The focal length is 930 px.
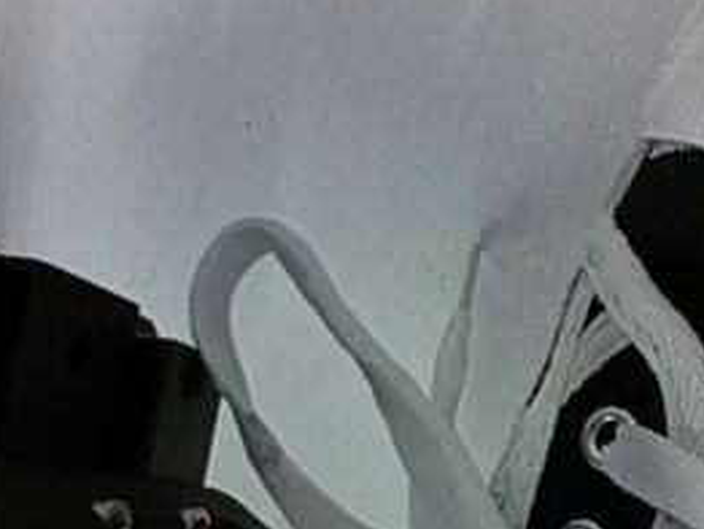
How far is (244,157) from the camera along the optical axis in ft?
0.906

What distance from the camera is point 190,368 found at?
148 millimetres

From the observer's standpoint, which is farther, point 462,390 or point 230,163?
point 230,163

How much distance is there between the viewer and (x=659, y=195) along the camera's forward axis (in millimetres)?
117

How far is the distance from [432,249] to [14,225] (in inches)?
12.48

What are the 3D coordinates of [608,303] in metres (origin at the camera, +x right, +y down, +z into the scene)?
(0.034, 0.005, 0.119)

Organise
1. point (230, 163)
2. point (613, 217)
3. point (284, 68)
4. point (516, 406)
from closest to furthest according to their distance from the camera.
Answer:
1. point (613, 217)
2. point (516, 406)
3. point (284, 68)
4. point (230, 163)

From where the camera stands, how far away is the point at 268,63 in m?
0.261

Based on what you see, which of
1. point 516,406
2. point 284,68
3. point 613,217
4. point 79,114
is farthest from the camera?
point 79,114

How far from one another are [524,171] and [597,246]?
6.7 centimetres

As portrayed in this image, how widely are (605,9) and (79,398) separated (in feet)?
0.383

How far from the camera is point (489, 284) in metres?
0.200

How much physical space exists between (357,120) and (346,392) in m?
0.072

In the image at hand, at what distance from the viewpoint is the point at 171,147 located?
31.3 cm

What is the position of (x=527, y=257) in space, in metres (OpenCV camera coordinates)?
(0.036, -0.002, 0.191)

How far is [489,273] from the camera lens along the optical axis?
7.88 inches

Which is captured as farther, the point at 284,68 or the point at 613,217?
the point at 284,68

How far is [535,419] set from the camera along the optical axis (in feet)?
0.418

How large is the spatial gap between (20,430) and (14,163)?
1.195 feet

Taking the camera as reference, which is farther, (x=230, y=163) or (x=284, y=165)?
(x=230, y=163)

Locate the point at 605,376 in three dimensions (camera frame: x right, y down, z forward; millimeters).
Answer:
(33, 14, 118)

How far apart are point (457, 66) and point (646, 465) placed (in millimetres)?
115

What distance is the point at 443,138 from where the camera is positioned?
20.7 centimetres
